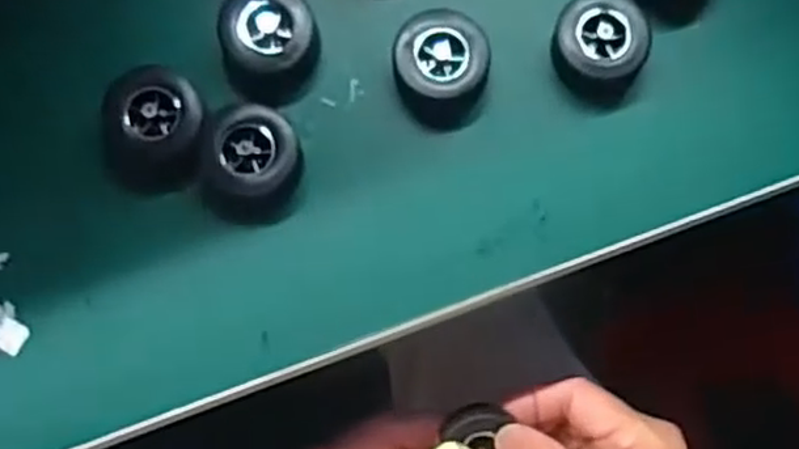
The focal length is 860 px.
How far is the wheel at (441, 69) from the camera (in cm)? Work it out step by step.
Edges: (441, 10), (441, 128)
Physical span ≈ 4.7 cm
Span in pixels = 128 - 10 = 118 px
Depth = focal length × physical span / span in pixels = 860 × 4.7 / 118 = 34.3 cm
